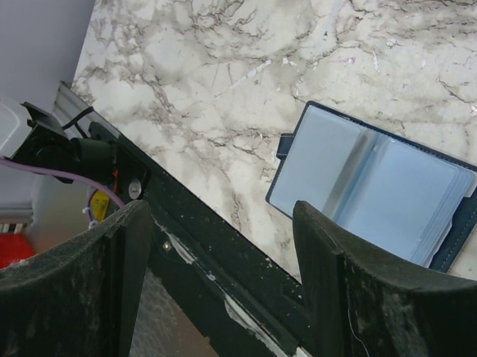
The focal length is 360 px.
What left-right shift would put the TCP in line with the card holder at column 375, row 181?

right by 11.2 cm

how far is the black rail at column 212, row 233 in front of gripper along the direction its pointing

around 11.2 cm

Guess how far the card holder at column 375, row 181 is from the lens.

around 26.5 cm

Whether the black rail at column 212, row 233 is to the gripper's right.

no

